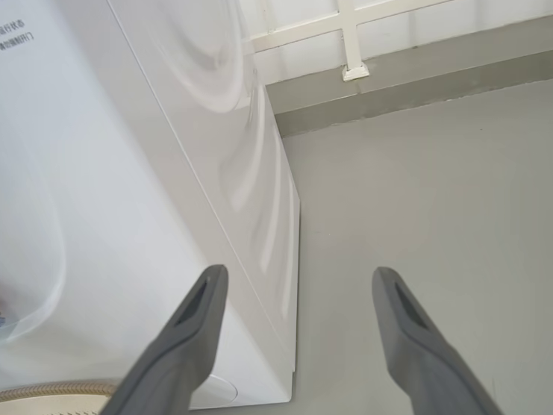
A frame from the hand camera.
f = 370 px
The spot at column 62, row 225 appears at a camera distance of 262 millimetres.
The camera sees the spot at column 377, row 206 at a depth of 679 millimetres.
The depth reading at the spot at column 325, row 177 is 798 millimetres.
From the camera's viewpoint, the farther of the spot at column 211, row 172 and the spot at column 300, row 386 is the spot at column 300, row 386.
